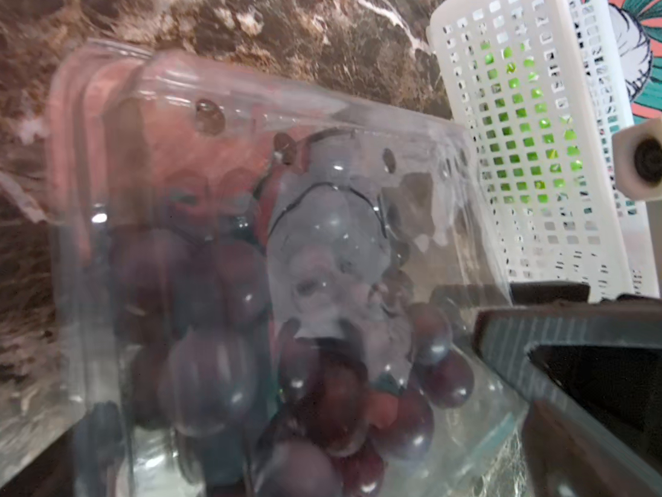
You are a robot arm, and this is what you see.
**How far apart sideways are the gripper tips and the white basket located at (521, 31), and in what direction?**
Right: 13.7 cm

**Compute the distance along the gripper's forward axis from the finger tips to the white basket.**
23.0 cm

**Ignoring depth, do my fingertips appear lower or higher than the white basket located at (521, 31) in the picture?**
Lower

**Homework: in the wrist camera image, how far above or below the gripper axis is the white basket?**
Up: 5.3 cm

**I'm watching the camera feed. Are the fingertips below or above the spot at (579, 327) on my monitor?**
Below

